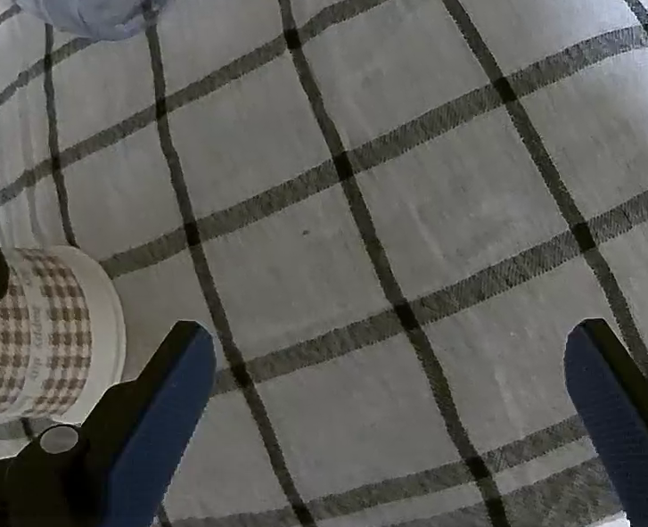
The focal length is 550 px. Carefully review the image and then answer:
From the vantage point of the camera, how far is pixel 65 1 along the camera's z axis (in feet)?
0.547

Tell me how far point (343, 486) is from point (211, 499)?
51 mm

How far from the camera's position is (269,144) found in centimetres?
18.6

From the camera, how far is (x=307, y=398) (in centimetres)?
17.7

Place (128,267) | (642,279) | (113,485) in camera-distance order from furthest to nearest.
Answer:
(128,267)
(642,279)
(113,485)

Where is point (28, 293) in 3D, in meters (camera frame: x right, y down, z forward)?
(-0.099, 0.013, 0.165)

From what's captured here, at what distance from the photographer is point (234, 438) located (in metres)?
0.184

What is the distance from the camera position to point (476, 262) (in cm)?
16.3

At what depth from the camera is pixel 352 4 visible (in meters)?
0.180

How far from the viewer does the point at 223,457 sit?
185 millimetres

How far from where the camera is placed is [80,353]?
18.1 cm

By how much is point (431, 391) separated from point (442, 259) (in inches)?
1.64

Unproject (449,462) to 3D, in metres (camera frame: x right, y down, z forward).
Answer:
(0.037, 0.063, 0.162)

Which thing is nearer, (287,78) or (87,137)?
(287,78)

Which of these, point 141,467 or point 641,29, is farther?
point 641,29

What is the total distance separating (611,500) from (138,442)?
142 millimetres

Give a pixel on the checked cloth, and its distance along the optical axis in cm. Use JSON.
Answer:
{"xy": [426, 149], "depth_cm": 17.0}

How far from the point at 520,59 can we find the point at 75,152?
18.0 cm
